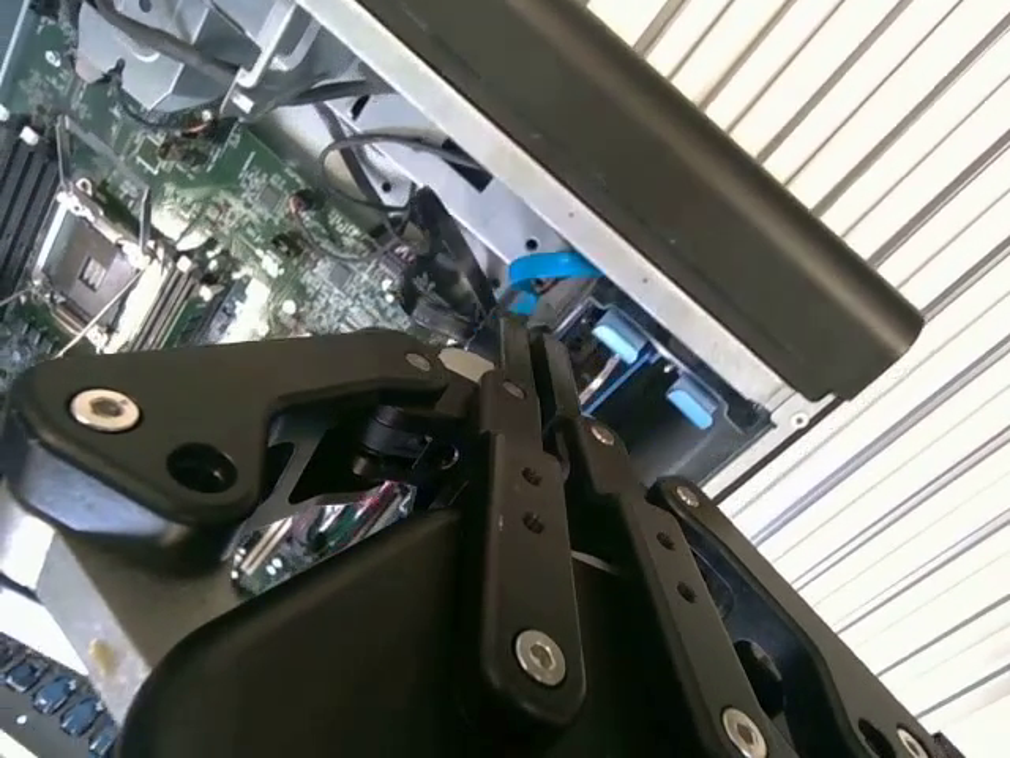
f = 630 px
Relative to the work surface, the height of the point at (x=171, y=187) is 0 centimetres.
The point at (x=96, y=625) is 30 centimetres above the work surface.
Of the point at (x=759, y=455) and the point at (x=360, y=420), the point at (x=360, y=420) is higher.
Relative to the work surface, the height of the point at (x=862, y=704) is 27 centimetres.
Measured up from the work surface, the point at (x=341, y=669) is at 30 centimetres.
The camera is 34 centimetres above the work surface.
